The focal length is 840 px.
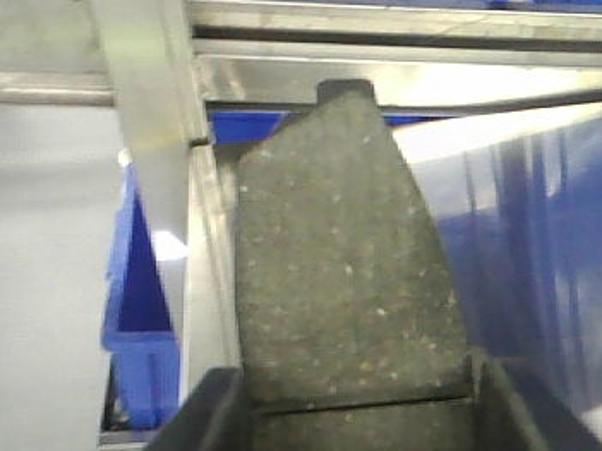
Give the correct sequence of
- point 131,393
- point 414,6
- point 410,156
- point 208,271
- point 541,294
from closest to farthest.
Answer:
point 541,294 → point 208,271 → point 410,156 → point 414,6 → point 131,393

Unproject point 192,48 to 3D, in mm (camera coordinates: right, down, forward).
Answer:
(-80, -132, 638)

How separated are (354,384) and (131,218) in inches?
37.98

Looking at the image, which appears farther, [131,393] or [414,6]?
[131,393]

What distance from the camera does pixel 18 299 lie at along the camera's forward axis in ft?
5.84

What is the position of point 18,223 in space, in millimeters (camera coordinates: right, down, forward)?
(-632, -5, 1976)

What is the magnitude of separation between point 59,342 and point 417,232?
1636 mm

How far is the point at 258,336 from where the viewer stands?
0.396 ft

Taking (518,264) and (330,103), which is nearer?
(330,103)

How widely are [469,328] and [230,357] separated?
0.456 ft

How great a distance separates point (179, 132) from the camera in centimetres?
67.2

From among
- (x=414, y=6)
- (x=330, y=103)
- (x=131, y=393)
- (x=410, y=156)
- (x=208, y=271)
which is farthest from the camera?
(x=131, y=393)

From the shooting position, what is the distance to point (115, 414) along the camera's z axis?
1.03 meters

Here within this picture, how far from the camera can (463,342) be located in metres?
0.12

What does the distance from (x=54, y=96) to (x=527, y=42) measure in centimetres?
39.7

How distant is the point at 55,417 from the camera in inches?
60.43

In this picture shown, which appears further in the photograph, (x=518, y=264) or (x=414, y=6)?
(x=414, y=6)

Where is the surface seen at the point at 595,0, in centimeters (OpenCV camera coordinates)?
(26.5, -20.2, 74.6)

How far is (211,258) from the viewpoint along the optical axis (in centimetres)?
56.6

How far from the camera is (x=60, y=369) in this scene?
1.62 m

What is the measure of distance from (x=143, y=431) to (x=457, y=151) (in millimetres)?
572

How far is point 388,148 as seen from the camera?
0.13 metres

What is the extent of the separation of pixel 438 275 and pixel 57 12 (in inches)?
23.31
